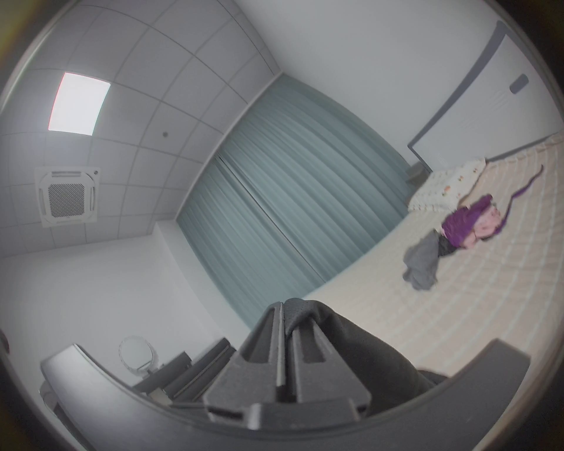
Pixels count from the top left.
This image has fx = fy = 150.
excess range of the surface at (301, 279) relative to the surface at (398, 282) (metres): 1.3
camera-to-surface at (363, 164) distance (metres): 1.5
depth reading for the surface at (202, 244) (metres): 2.5
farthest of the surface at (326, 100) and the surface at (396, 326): surface at (326, 100)
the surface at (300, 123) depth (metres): 1.7
